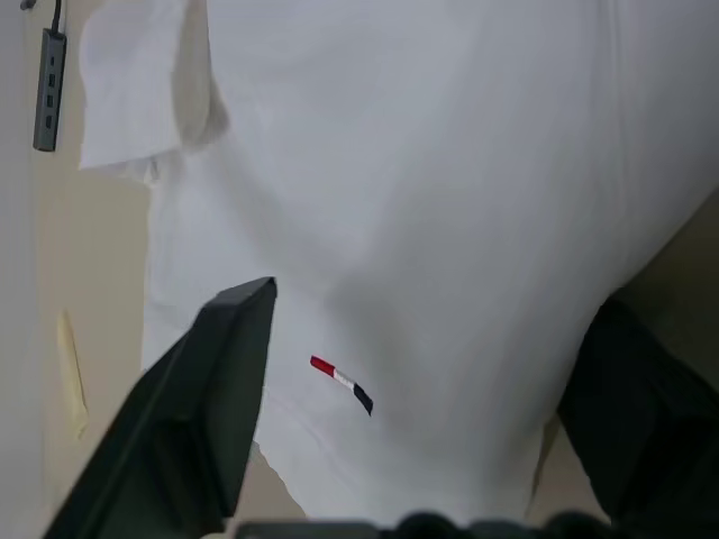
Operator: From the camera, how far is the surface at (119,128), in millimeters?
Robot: 212 millimeters
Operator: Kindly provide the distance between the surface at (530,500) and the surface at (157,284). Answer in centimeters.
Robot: 20.5 centimeters
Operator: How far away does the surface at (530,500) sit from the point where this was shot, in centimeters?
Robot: 9.1 centimeters
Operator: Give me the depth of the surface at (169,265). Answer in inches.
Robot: 8.8 inches
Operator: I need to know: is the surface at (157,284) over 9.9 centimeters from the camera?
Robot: yes
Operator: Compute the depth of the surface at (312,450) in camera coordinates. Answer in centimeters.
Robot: 14.1 centimeters
